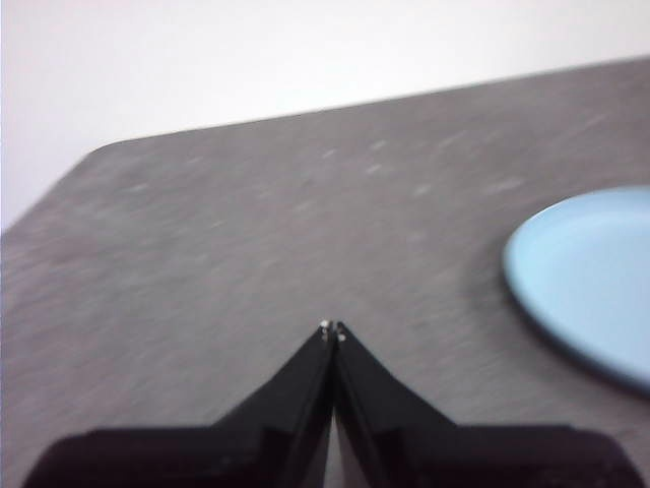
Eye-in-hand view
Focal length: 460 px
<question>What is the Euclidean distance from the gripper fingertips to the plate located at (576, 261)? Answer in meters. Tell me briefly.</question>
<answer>My estimate: 0.276 m.</answer>
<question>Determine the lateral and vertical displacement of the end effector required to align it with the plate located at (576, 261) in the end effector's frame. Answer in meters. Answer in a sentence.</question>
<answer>It's 0.175 m to the right and 0.058 m down in the gripper's frame.</answer>
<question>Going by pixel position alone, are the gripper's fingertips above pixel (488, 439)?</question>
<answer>Yes.</answer>
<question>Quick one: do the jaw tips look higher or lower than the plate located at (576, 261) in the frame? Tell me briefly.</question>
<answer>In the frame, the jaw tips appear lower than the plate located at (576, 261).</answer>
